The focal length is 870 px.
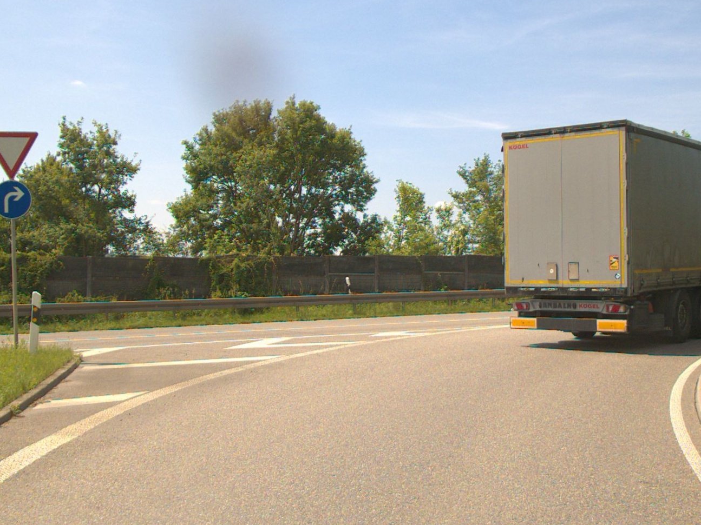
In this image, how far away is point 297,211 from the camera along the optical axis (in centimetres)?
4164

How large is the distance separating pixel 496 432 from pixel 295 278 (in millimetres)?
22577

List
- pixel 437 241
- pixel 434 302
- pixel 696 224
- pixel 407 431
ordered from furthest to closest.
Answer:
pixel 437 241, pixel 434 302, pixel 696 224, pixel 407 431

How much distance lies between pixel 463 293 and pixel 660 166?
1582 centimetres

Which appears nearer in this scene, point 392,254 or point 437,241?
point 392,254

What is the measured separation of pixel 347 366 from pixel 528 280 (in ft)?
14.8

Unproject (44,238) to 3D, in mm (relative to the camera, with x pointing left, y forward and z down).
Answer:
(13703, 39974, -1042)

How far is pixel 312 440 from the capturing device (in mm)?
7550

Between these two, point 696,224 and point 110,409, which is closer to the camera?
point 110,409

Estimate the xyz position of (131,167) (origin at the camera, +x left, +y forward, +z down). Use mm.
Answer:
(9579, 38880, -3977)

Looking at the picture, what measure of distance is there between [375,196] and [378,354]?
27.1m

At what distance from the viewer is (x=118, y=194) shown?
1594 inches

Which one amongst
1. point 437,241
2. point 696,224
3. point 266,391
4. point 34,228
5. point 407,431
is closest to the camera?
point 407,431

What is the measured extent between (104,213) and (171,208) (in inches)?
143

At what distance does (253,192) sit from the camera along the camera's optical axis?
38655mm

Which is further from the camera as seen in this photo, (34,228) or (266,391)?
(34,228)

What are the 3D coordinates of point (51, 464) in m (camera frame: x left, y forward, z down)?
(2.22, 6.66, 1.43)

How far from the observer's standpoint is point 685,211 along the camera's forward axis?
57.1ft

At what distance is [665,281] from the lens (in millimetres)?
16239

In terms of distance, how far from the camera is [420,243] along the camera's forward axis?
3349 cm

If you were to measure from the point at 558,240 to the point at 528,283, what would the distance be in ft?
3.24

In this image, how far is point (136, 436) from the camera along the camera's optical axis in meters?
7.81

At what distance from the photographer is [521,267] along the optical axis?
1622 cm
